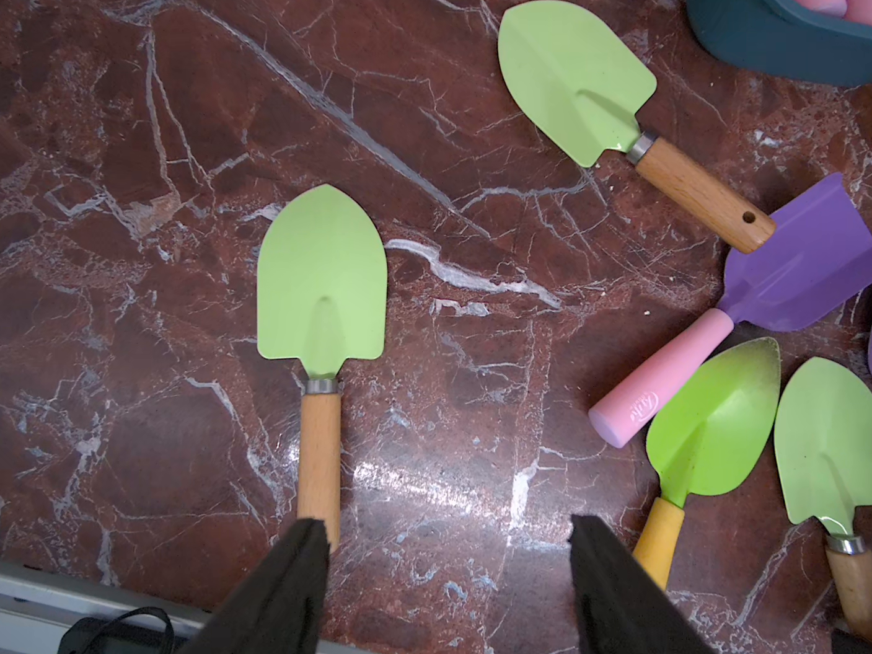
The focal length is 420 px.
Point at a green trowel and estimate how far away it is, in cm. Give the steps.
Position in the image: (579, 81)
Opposite edges: (508, 9), (739, 250)
Size in pixels = √((739 - 508)² + (250 - 9)²) = 334 px
Physical size ≈ 18.9 cm
Distance = focal length × physical size / size in pixels = 420 × 18.9 / 334 = 23.8 cm
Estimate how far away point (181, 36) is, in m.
0.243
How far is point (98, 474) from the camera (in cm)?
24.8
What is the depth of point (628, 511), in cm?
26.7
